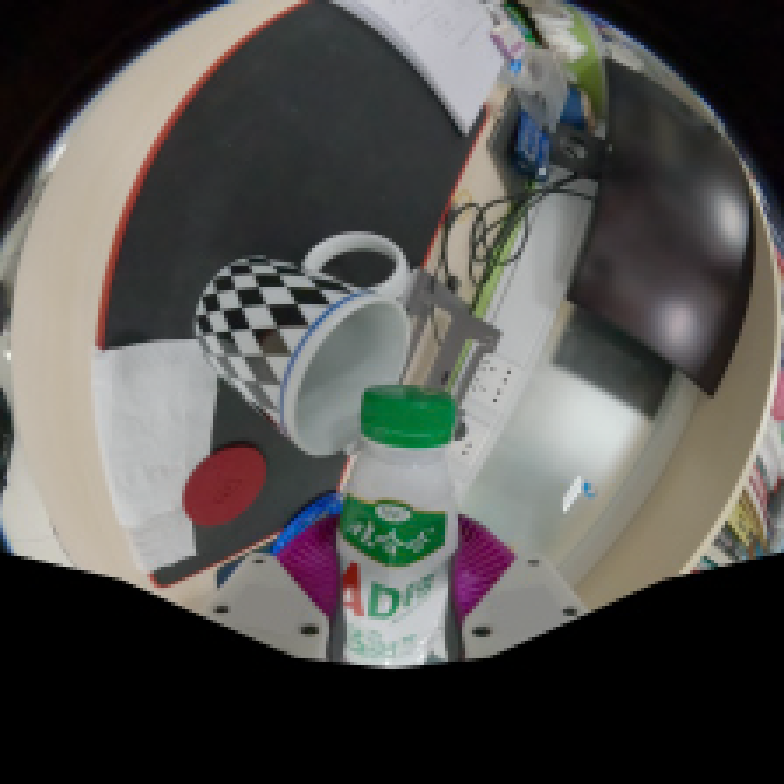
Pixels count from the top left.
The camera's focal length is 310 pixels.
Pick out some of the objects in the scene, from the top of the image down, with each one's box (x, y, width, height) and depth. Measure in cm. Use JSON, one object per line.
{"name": "black cable", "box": [434, 175, 161, 133], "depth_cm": 41.5}
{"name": "black white checkered mug", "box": [196, 231, 214, 224], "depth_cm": 10.0}
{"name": "gray metal bracket", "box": [402, 270, 98, 132], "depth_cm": 32.8}
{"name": "white power strip", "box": [448, 354, 77, 136], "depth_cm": 51.1}
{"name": "red round coaster", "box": [182, 448, 84, 77], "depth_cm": 21.4}

